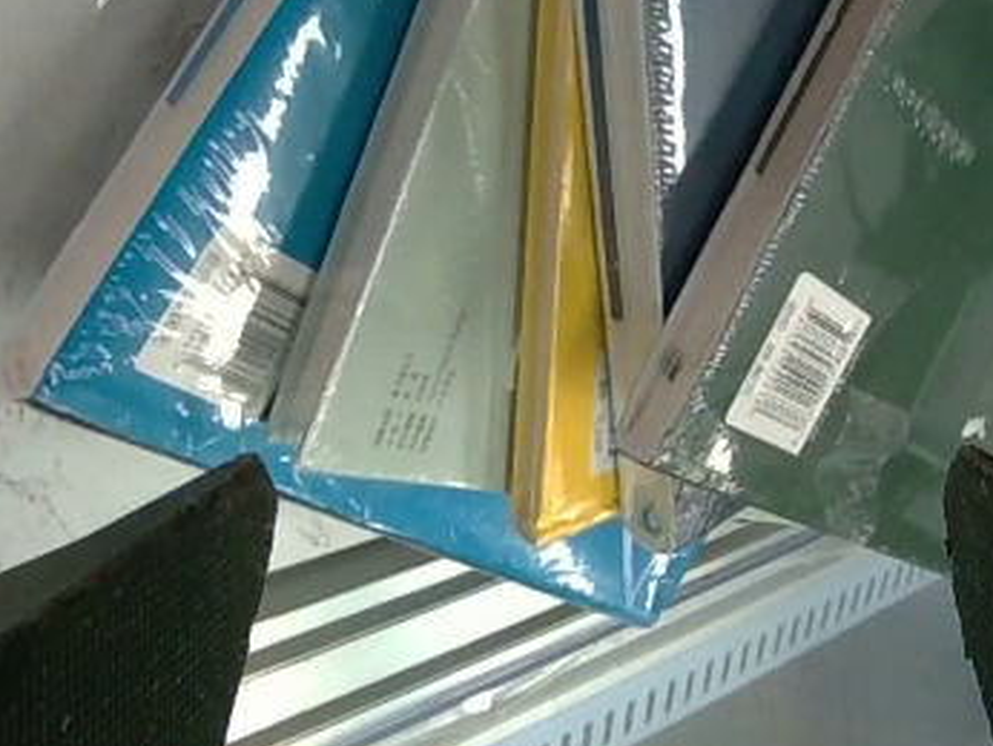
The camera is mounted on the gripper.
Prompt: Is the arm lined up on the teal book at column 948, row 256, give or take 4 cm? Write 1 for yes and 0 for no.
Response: 0

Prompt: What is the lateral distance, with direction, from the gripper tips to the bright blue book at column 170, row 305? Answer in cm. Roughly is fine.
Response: Left 9 cm

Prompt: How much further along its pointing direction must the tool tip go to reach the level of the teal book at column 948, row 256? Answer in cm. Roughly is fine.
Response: 10 cm

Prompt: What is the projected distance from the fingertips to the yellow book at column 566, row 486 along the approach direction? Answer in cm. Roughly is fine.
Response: 5 cm

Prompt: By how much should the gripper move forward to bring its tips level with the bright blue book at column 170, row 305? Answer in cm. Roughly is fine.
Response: 6 cm

